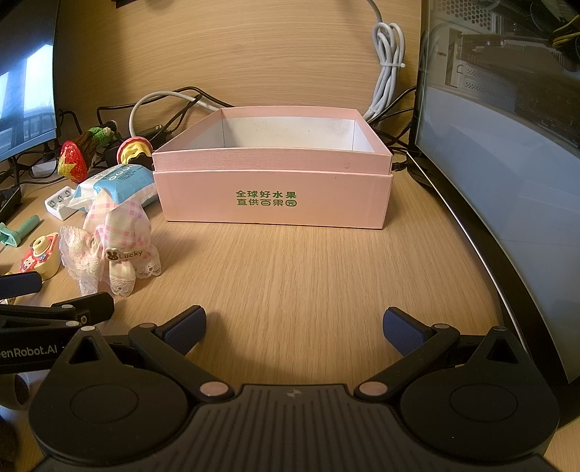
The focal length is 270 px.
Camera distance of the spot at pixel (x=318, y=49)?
0.311 m
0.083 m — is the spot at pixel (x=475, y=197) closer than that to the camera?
no
